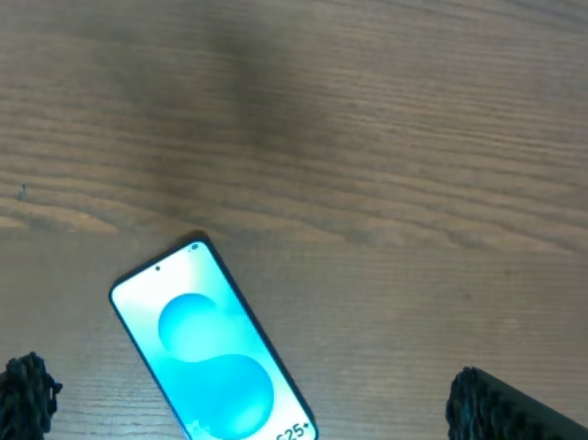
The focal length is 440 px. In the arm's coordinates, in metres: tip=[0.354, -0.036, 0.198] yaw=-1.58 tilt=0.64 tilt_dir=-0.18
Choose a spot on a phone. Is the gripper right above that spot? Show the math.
Phone: pixel (216, 362)
Going straight down, the gripper lands at: (211, 341)
Offset right in the image ≈ 0.004 m
Offset up in the image ≈ -0.013 m
Image right, in the arm's axes = (cos(yaw), sin(yaw)) = (cos(-1.58), sin(-1.58)) = (-0.009, -1.000)
Image up, in the arm's axes = (-sin(yaw), cos(yaw)) = (1.000, -0.009)
Move = offset right · image right + offset up · image up = 0.004 · (-0.009, -1.000) + (-0.013) · (1.000, -0.009) = (-0.013, -0.004) m
Target = tip + move = (0.354, -0.036) + (-0.013, -0.004) = (0.341, -0.040) m
Distance to move = √((-0.013)² + (-0.004)²) = 0.014 m
Lined up (within 0.02 m)? 0.014 < 0.02, so yes
